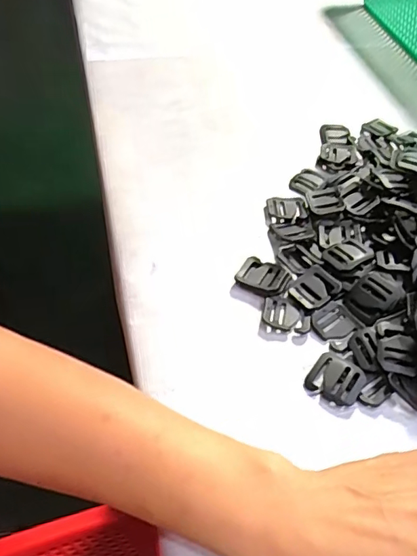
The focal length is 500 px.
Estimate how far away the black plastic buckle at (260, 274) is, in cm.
38.5
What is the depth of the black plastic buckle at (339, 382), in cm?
33.4
